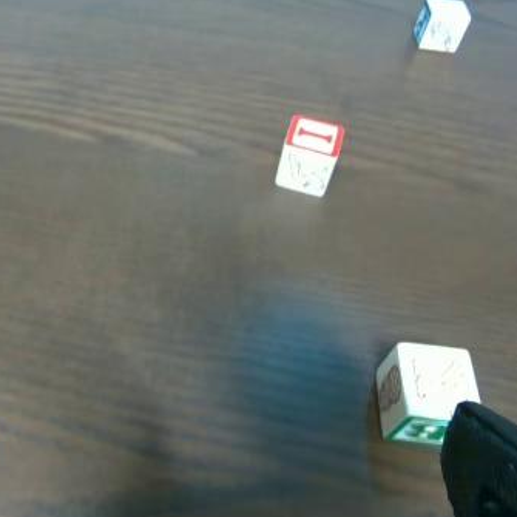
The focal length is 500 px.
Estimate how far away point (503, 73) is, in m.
0.392
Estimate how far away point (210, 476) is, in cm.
19.8
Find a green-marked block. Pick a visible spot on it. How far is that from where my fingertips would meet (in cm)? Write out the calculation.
Where the fingertips would meet: at (204, 427), depth ≈ 9.5 cm
Green-marked block: at (426, 394), depth ≈ 19.2 cm
Forward = object depth − fingertip depth = 19.2 − 9.5 = 9.7 cm
Right of the fingertips ≈ 8.4 cm
Down from the fingertips ≈ 2.2 cm
Total distance = √(forward² + right² + down²) = √(9.7² + 8.4² + 2.2²) = 13.0 cm
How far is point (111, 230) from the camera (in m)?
0.269
